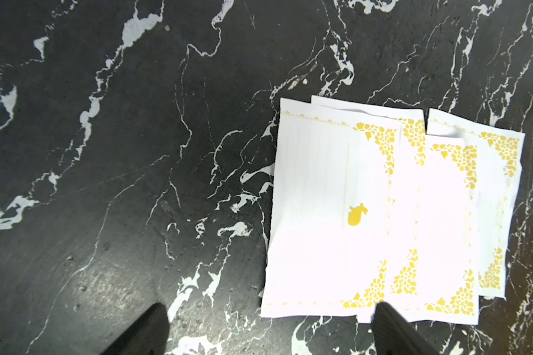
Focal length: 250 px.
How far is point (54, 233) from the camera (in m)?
0.143
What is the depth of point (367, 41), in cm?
19.7
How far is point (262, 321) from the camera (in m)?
0.177
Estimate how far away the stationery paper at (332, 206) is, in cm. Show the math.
Real size ≈ 14.3 cm
Edge pixels: (322, 314), (341, 111)
Size in pixels = √((341 - 322)² + (314 - 111)²) = 204 px
Depth = focal length × real size / size in pixels = 250 × 14.3 / 204 = 17.5 cm
